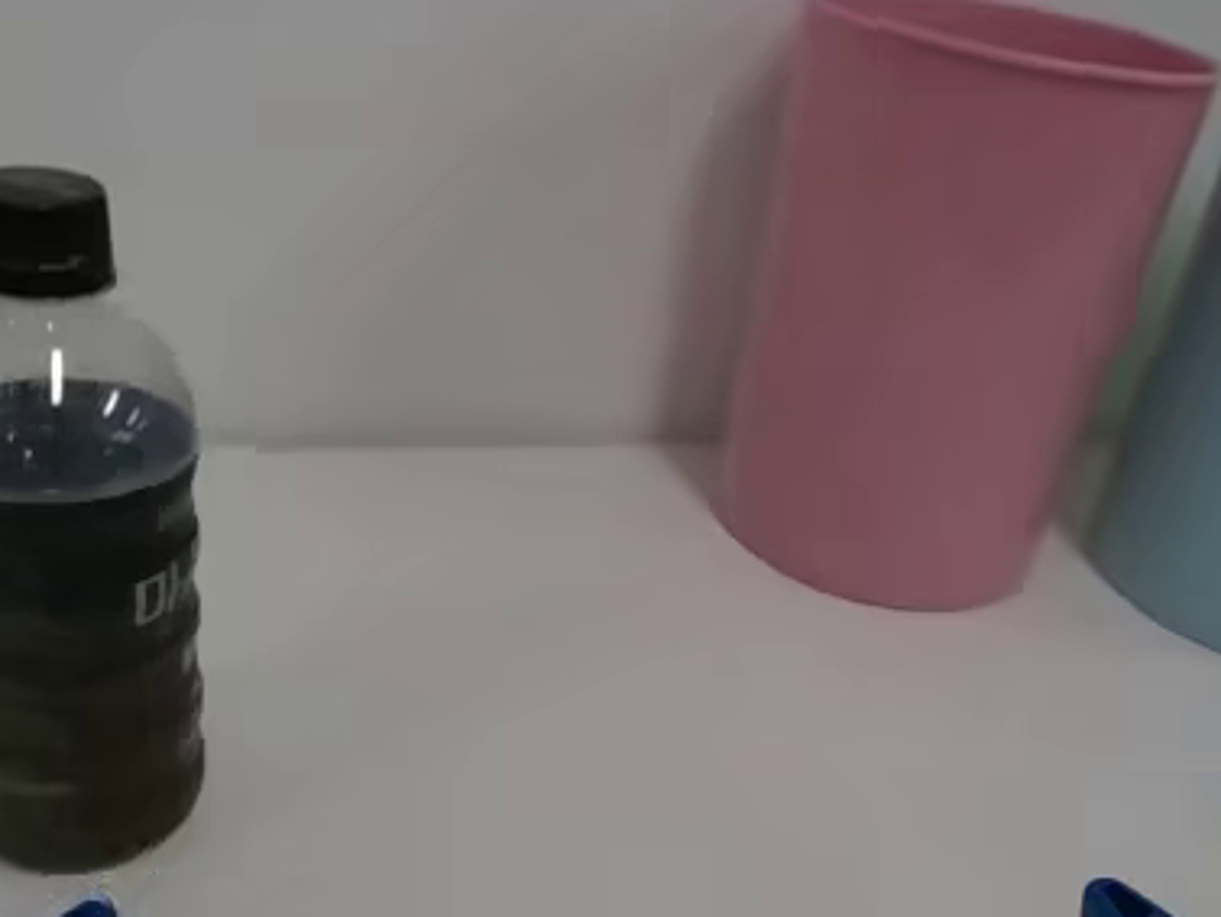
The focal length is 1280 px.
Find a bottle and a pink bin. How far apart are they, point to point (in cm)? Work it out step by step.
Bottle: at (50, 468), depth: about 26.3 cm
Pink bin: at (957, 244), depth: about 45.5 cm
Gap across the image: about 25.8 cm
Depth gap = 45.5 - 26.3 = 19.2 cm
Straight-line distance = sqrt(gap across the image^2 + depth gap^2) = sqrt(25.8^2 + 19.2^2) = 32.2 cm
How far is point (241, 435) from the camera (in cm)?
57.0
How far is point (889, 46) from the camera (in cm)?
42.7
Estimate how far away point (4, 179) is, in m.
0.241
